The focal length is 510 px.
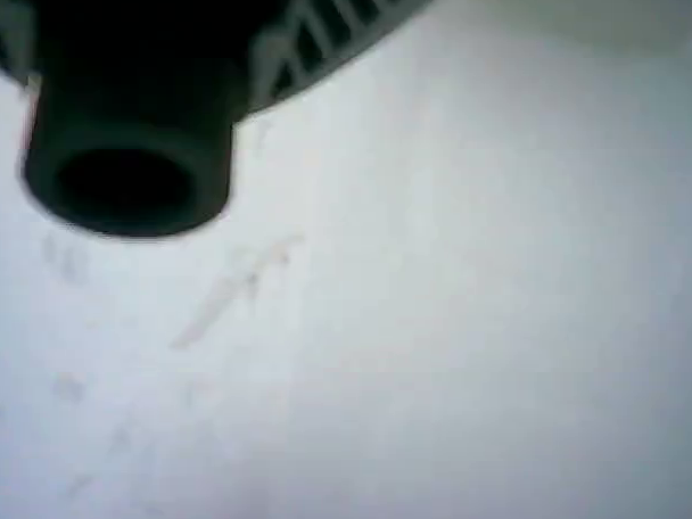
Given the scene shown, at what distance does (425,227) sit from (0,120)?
0.177 metres

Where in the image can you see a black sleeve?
[129,156]

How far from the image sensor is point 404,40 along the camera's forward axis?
0.206m

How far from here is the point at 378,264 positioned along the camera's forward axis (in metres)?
0.226

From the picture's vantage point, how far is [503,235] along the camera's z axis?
8.89 inches

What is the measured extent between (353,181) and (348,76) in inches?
1.65

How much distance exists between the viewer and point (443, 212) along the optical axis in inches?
8.75

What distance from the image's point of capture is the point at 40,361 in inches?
8.96

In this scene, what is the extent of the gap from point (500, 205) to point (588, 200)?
39mm

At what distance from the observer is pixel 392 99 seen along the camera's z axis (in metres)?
0.211

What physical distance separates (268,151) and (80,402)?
14.1cm

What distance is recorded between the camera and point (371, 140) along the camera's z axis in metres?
0.214

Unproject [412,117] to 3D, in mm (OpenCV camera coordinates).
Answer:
(28, -59, 213)

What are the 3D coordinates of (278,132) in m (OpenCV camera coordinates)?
(-0.028, -0.052, 0.211)

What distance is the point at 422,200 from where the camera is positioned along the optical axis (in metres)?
0.221
